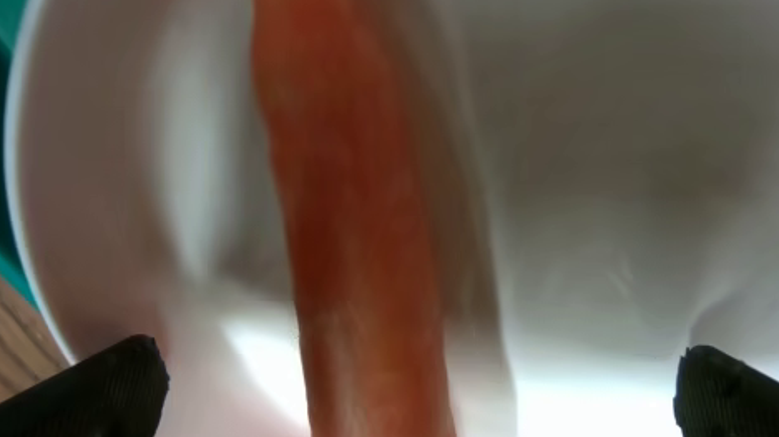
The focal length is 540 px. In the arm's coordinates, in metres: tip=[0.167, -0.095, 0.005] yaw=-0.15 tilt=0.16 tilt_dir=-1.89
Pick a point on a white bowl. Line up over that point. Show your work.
White bowl: at (676, 30)
Spot straight below the gripper: (416, 367)
Error right in the picture ~ 0.034 m
Error up in the picture ~ 0.058 m
Picture right, in the arm's axes = (cos(yaw), sin(yaw)) = (cos(-0.15), sin(-0.15)) = (0.989, -0.149)
Picture up, in the arm's axes = (-sin(yaw), cos(yaw)) = (0.149, 0.989)
Move = error right * picture right + error up * picture up = 0.034 * (0.989, -0.149) + 0.058 * (0.149, 0.989) = (0.042, 0.052) m
Goal = tip + move = (0.167, -0.095) + (0.042, 0.052) = (0.209, -0.043) m
Length of the move = sqrt(0.042**2 + 0.052**2) = 0.067 m
Lined up before the move (within 0.02 m)? 0.067 >= 0.02, so no
